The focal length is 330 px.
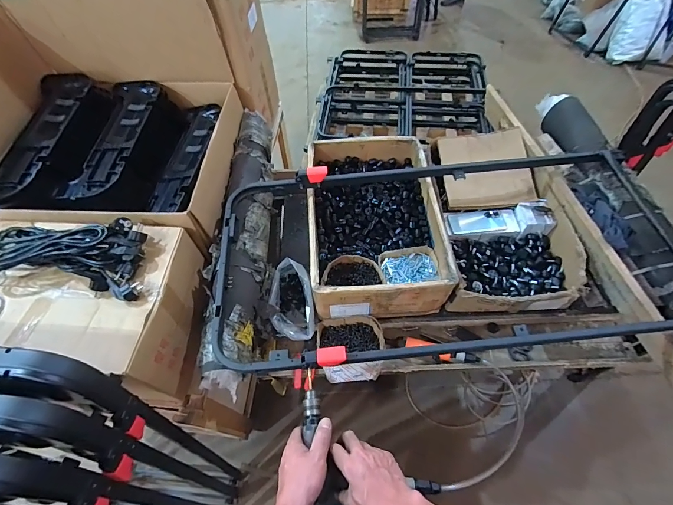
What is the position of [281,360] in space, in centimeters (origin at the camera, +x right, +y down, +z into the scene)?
(-10.9, 21.2, 65.6)

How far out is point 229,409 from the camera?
130.8 cm

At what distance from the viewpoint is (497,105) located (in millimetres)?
1194

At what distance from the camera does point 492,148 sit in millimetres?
1077

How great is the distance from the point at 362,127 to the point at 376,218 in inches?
58.36

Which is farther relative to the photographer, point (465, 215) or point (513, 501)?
point (513, 501)

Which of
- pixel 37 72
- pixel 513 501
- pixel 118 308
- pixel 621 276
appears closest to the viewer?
pixel 118 308

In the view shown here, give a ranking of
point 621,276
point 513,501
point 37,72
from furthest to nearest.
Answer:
1. point 513,501
2. point 37,72
3. point 621,276

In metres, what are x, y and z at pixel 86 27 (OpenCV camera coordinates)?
(-0.706, -0.635, 0.942)

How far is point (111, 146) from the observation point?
37.09 inches

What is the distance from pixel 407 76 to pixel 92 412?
2.553 m

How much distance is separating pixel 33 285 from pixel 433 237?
0.982m

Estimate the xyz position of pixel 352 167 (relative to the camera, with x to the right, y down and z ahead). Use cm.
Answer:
(5.3, -28.0, 110.5)

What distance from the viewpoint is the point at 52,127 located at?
0.927m

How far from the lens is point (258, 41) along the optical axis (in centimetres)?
115.6

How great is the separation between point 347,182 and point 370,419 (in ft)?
3.364

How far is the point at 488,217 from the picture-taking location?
1023mm

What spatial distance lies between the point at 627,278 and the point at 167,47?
138.8 centimetres

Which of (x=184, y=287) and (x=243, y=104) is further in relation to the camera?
(x=243, y=104)

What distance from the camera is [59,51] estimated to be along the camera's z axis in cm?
99.2

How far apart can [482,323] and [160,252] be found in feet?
2.865

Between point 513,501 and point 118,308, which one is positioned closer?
point 118,308

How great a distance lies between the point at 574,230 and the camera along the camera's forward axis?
0.930 m
